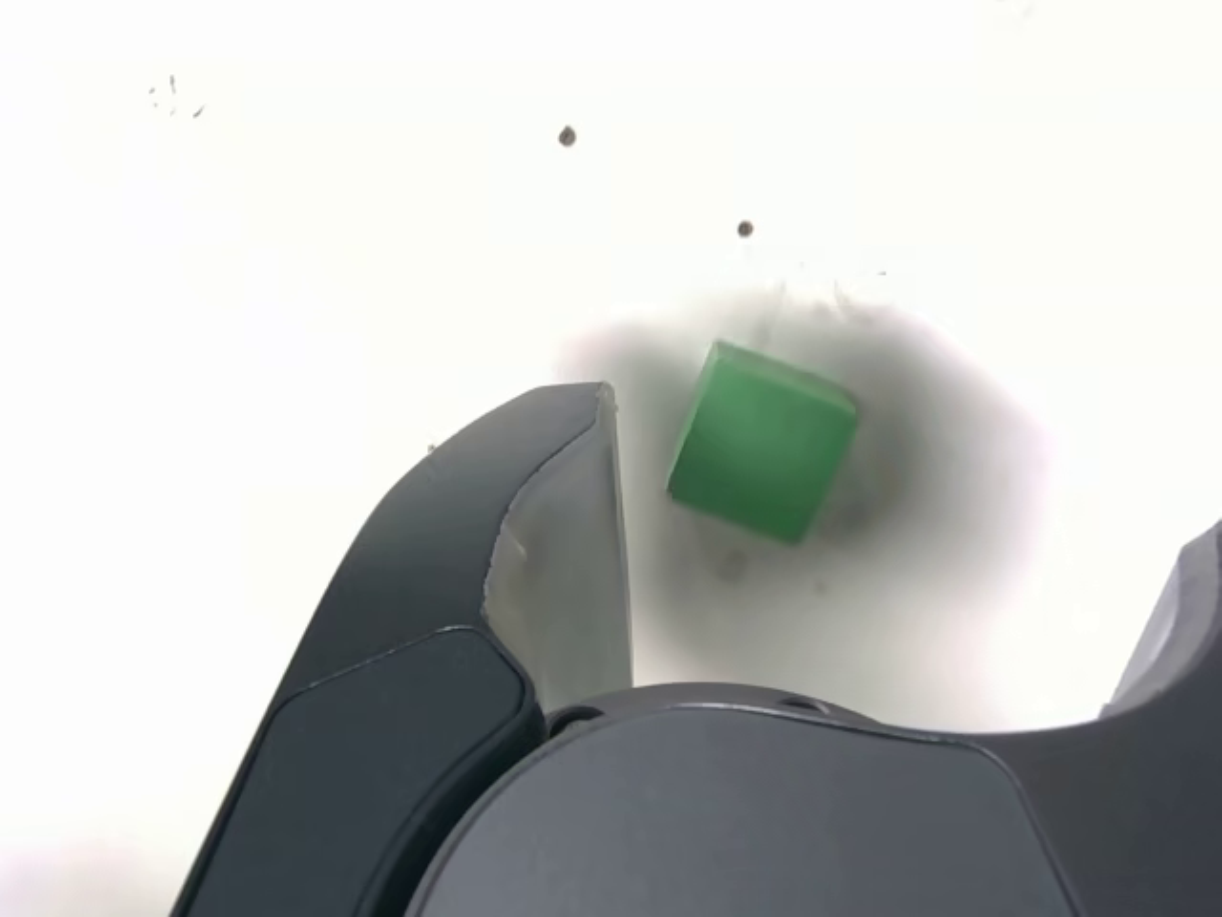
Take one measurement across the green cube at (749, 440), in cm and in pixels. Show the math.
True size ≈ 4.1 cm
Edges: (691, 418), (834, 472)
Size in pixels = √((834 − 691)² + (472 − 418)²) = 153 px
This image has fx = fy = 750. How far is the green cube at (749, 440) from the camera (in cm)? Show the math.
Distance = focal length × true size ÷ size in pixels = 750 × 4.1 ÷ 153 = 20.1 cm
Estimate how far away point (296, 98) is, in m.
0.22
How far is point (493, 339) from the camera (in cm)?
23.8
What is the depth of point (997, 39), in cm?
19.6
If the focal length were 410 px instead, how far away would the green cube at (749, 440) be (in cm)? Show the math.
Distance = focal length × true size ÷ size in pixels = 410 × 4.1 ÷ 153 = 11.0 cm
